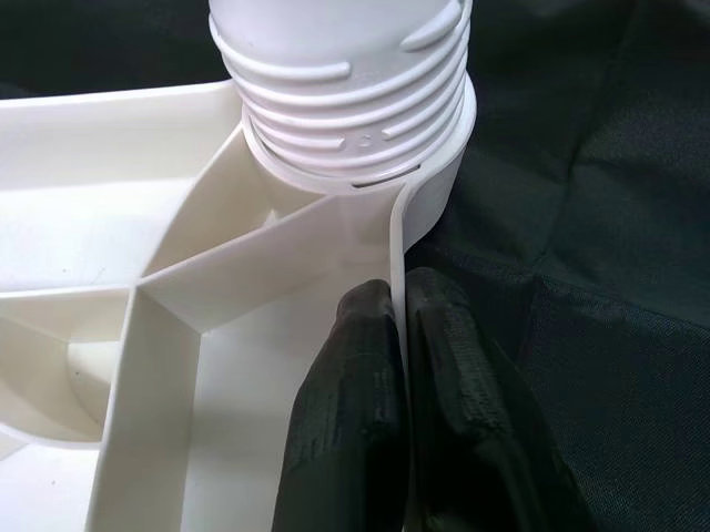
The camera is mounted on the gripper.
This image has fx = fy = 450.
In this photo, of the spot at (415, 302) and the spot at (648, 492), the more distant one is the spot at (648, 492).
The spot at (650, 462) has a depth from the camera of 11 centimetres.
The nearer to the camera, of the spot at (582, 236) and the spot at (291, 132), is the spot at (291, 132).
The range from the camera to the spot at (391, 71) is 8 centimetres.
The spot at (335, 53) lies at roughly 8 centimetres from the camera.
